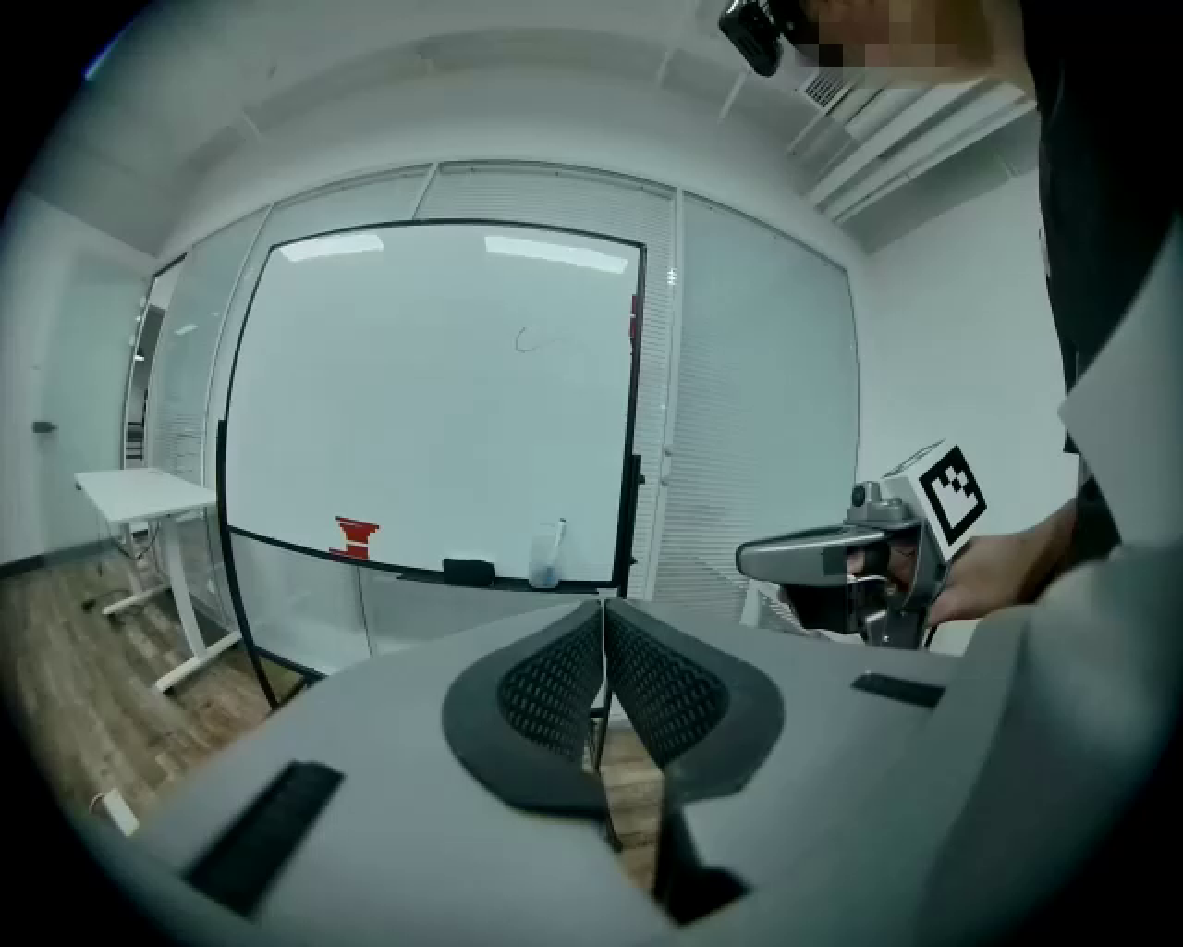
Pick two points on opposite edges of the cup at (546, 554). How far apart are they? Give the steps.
True span ≈ 14.8 cm
Endpoints: (542, 589), (550, 523)
Span in pixels = √((550 - 542)² + (589 - 523)²) = 66 px
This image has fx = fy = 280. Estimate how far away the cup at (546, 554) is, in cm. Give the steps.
Depth = focal length · true span / span in pixels = 280 · 14.8 / 66 = 62.8 cm
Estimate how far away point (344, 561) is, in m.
0.537
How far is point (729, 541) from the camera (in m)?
1.020
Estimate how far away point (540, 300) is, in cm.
58.9
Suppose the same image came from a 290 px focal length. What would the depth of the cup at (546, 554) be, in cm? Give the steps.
Depth = focal length · true span / span in pixels = 290 · 14.8 / 66 = 65.0 cm
